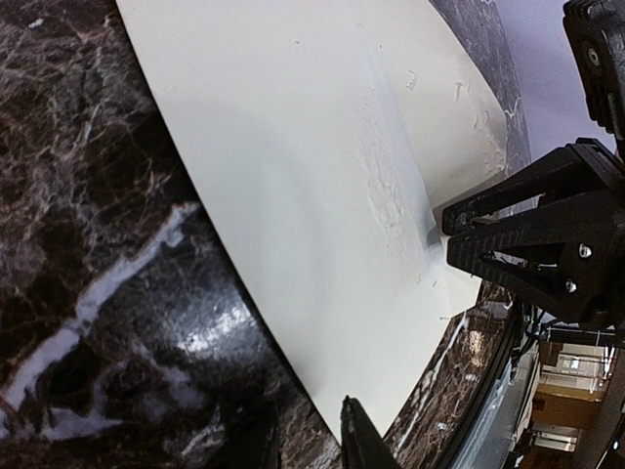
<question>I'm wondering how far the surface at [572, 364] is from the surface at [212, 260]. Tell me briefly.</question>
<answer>Looks like 574.5 cm.</answer>
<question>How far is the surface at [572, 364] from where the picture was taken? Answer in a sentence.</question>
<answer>The surface at [572, 364] sits about 365.0 cm away.</answer>
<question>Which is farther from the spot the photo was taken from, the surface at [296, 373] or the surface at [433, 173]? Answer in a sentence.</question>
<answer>The more distant is the surface at [433, 173].</answer>
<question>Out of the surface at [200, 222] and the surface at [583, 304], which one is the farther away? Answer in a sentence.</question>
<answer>The surface at [583, 304] is more distant.</answer>
